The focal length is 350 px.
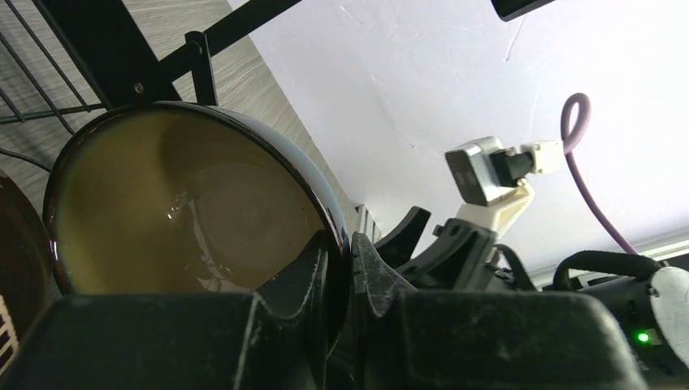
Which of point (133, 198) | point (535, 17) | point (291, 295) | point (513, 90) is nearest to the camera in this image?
point (291, 295)

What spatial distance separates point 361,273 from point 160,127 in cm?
9.8

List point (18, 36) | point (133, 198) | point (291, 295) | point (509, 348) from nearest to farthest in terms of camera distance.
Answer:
point (509, 348), point (291, 295), point (133, 198), point (18, 36)

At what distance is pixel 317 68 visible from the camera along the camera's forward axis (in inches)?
20.63

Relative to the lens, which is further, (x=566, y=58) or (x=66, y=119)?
(x=566, y=58)

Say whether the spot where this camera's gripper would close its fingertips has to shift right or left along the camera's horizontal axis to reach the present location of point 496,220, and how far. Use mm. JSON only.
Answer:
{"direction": "right", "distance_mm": 93}

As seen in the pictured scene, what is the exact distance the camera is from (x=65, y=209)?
142 millimetres

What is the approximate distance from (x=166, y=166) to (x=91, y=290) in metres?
0.064

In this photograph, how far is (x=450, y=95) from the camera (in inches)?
20.96

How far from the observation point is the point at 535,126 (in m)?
0.545

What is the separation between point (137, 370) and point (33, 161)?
8.23 inches

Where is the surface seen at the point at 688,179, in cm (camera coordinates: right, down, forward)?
(55.7, -2.9, 56.2)

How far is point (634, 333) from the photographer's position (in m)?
0.170

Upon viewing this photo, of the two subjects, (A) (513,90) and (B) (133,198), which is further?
(A) (513,90)

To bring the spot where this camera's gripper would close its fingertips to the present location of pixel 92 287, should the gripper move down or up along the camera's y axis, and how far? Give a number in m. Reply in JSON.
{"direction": "down", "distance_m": 0.022}

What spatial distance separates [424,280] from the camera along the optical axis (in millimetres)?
180

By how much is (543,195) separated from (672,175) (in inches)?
7.65

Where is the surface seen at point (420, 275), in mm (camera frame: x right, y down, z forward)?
(40, 40, 182)

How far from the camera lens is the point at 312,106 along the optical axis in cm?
55.3

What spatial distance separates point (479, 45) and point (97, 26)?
462 millimetres

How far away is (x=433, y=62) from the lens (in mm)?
509

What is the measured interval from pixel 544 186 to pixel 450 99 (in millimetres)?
229

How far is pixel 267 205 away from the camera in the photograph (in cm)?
16.4

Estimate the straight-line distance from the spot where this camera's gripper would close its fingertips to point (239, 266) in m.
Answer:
0.059

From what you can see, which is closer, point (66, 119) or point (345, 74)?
point (66, 119)

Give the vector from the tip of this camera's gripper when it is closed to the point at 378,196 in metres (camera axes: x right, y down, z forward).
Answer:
(0.064, -0.020, 0.490)

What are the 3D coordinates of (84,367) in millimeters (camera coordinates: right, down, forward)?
(-22, 15, 30)
